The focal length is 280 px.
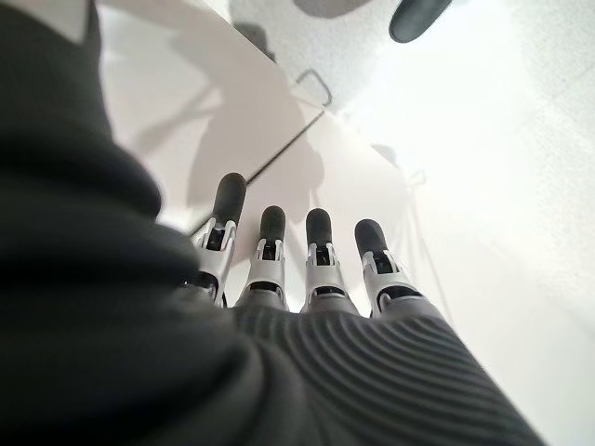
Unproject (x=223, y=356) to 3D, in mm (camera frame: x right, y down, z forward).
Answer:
(-9, 25, 52)

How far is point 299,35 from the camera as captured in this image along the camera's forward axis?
49.6 cm

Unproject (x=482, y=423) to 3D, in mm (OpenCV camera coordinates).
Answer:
(37, 35, 47)

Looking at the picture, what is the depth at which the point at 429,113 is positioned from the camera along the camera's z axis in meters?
0.49

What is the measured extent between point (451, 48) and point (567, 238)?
420mm

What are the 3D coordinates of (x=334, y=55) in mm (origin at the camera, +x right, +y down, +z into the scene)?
(110, -305, 494)

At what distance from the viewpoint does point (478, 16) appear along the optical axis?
1.370 ft

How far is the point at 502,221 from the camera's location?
20.97 inches

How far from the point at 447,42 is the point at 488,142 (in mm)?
186

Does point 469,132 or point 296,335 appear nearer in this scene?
point 296,335

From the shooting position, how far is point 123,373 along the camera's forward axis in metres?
0.04

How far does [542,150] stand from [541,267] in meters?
0.24

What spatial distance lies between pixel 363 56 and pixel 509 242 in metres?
0.46

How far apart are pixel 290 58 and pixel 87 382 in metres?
0.58

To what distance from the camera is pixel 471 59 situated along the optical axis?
44.4cm

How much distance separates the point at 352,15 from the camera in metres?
0.46

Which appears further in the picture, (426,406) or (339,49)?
(339,49)

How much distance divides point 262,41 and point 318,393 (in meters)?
0.60

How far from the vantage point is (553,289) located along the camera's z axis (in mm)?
552

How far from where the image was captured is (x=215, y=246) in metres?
0.11

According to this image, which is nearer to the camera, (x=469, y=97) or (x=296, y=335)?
(x=296, y=335)
